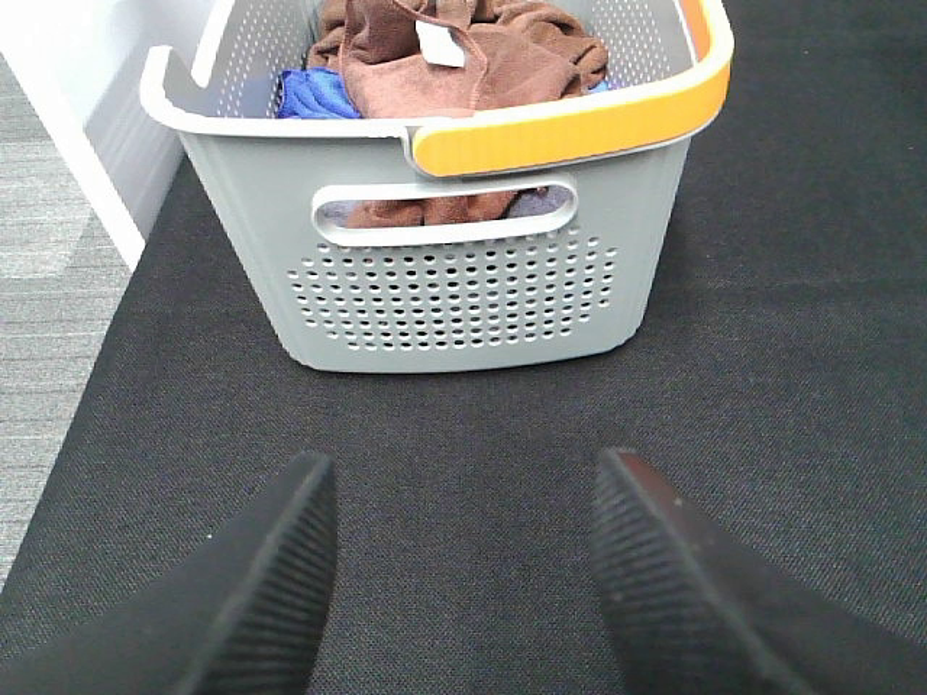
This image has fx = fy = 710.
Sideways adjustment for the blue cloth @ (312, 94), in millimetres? Just about 98 millimetres to the left.
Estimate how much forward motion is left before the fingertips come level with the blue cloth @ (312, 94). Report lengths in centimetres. Estimated 42.2 centimetres.
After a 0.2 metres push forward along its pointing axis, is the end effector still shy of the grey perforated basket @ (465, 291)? yes
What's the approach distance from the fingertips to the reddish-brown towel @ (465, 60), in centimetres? About 39.6 centimetres.
